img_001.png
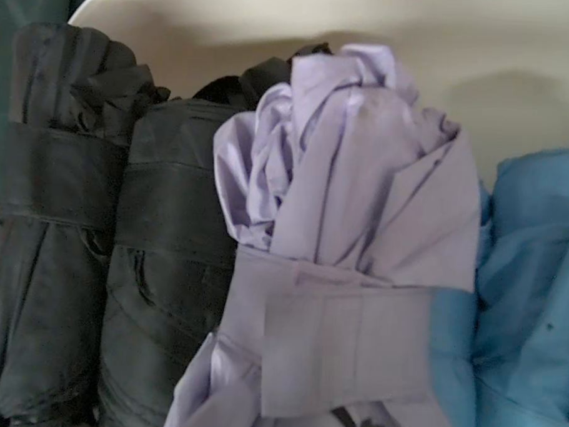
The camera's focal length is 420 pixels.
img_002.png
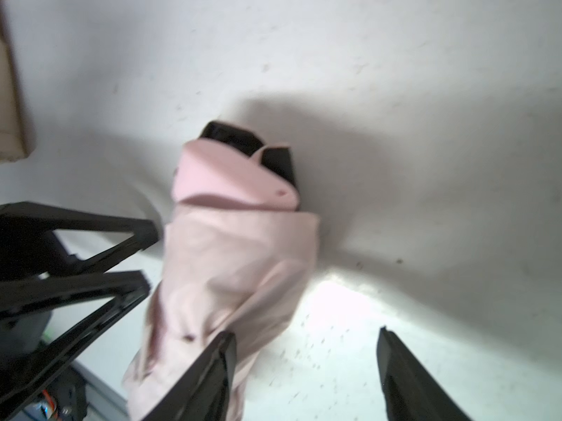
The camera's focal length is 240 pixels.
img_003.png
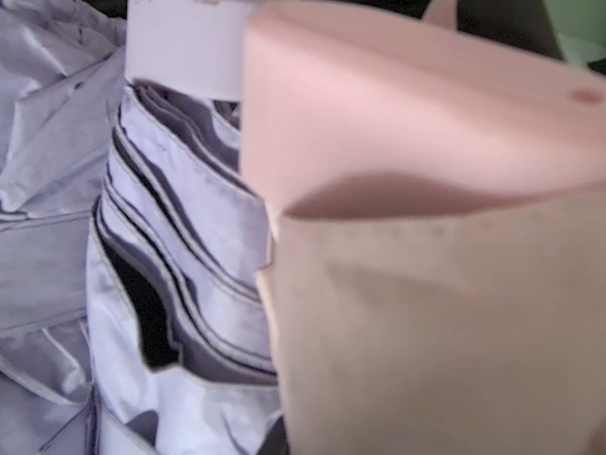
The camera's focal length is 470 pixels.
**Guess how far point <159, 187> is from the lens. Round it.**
approx. 12 cm

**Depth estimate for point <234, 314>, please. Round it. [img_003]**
approx. 11 cm

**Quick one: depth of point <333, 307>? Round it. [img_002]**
approx. 13 cm

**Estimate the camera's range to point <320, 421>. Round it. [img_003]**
approx. 6 cm

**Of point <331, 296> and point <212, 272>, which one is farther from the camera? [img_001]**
point <212, 272>

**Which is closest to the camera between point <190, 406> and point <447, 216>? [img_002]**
point <190, 406>

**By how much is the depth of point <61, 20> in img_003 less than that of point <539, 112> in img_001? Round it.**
9 cm

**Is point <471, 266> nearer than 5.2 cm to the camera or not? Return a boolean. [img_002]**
false

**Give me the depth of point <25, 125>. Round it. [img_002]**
approx. 27 cm

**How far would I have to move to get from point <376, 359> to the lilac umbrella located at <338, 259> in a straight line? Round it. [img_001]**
approx. 3 cm

